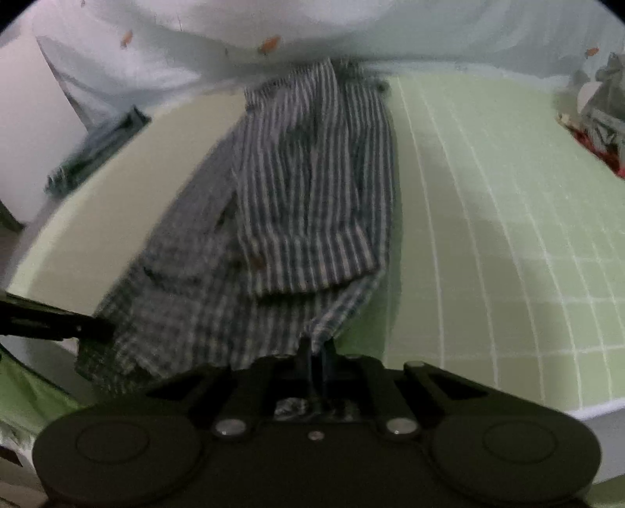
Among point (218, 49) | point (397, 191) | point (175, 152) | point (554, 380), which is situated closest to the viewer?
point (554, 380)

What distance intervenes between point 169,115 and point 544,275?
74.9 cm

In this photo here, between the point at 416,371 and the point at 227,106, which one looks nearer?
the point at 416,371

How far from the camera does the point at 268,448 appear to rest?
0.048 meters

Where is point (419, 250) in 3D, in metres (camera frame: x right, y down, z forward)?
(0.079, -0.015, 0.214)

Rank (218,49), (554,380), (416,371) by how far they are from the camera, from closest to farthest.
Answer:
(416,371), (554,380), (218,49)

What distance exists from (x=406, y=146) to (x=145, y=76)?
2.488 ft

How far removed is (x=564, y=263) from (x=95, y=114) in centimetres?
112.4

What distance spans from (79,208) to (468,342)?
563 millimetres

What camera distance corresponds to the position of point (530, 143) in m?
0.295

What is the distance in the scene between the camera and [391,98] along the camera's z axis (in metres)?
0.413

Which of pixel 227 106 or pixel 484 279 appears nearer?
pixel 484 279

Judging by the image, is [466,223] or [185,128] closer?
[466,223]

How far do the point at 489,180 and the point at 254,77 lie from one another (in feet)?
2.046

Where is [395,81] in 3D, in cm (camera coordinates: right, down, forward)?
(15.6, -37.3, 47.4)

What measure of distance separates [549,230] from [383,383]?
24.4 cm

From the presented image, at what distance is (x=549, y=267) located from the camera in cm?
18.2

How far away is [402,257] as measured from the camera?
212mm

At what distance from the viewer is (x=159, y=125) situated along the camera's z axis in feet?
1.712

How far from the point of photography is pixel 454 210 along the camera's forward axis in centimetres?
23.4

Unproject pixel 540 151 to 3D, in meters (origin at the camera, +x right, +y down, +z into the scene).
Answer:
(0.303, -0.161, 0.283)

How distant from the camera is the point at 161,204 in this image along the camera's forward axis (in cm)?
30.2

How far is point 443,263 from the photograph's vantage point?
0.202m
